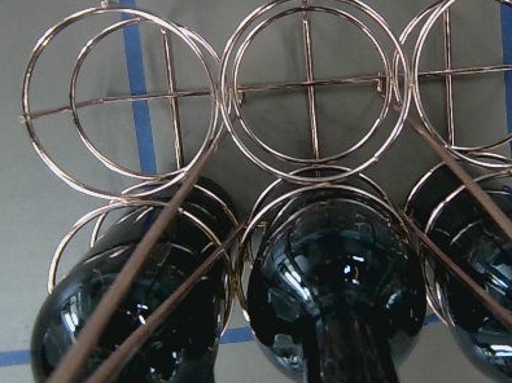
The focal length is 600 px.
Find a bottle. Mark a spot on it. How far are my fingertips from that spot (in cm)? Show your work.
Where the fingertips would meet: at (363, 375), depth ≈ 16.0 cm
Bottle: at (335, 285), depth ≈ 21.8 cm
Ahead = object depth − fingertip depth = 21.8 − 16.0 = 5.8 cm
Right of the fingertips ≈ -0.6 cm
Down from the fingertips ≈ -1.2 cm
Straight-line distance = √(ahead² + right² + down²) = √(5.8² + (-0.6)² + (-1.2)²) = 6.0 cm
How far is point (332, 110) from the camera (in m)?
0.386
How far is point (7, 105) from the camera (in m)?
0.381
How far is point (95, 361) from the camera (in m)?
0.198
